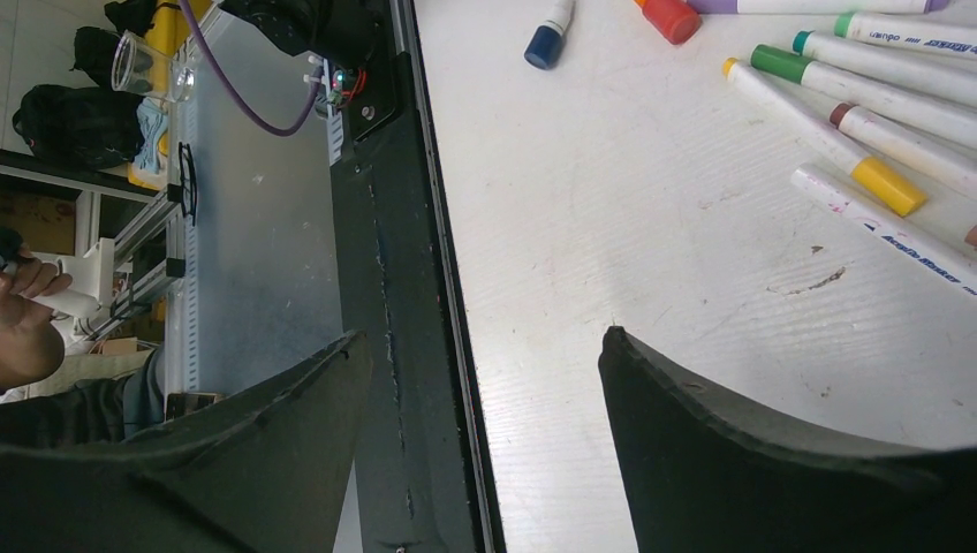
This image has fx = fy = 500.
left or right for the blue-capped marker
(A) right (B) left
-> (A)
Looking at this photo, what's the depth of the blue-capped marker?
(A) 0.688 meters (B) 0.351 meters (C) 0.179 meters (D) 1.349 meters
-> (B)
